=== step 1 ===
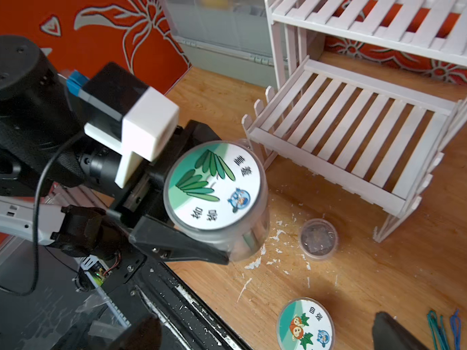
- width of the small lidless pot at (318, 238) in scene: 6.8 centimetres
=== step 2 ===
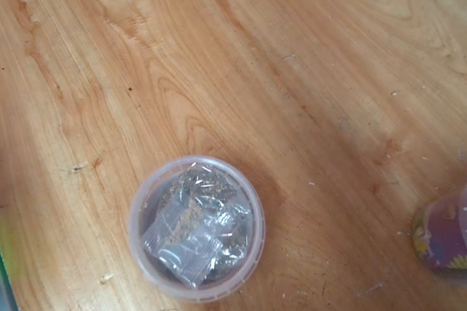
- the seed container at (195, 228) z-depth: 14.6 centimetres
